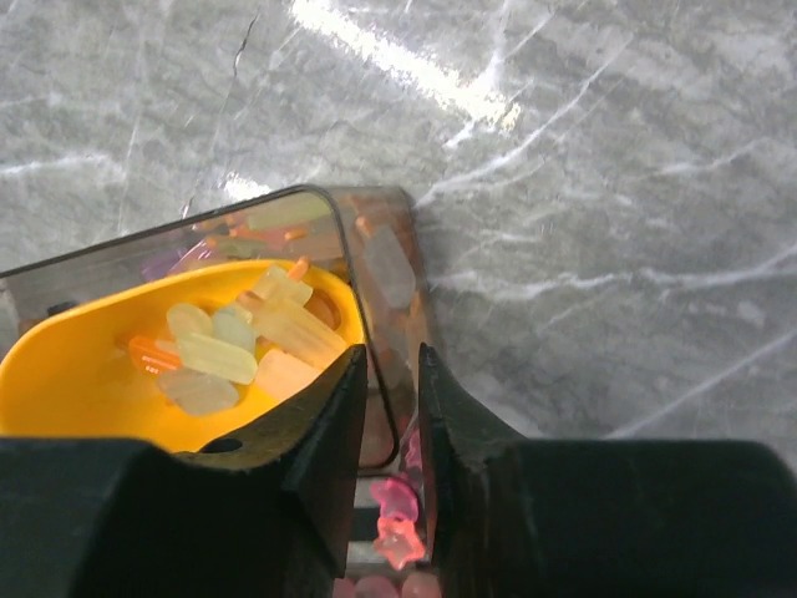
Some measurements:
In which direction and by how much should the end effector translate sideways to align with the yellow scoop, in centimetres? Just the number. Count left as positive.
=> 11
